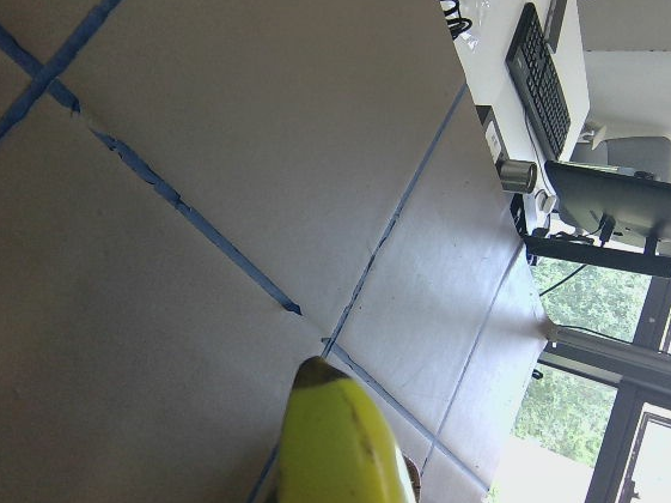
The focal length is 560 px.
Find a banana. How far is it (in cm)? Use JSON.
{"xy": [343, 476], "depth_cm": 14.1}
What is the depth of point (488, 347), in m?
1.015
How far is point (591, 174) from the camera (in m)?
0.934
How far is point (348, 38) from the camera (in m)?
0.535
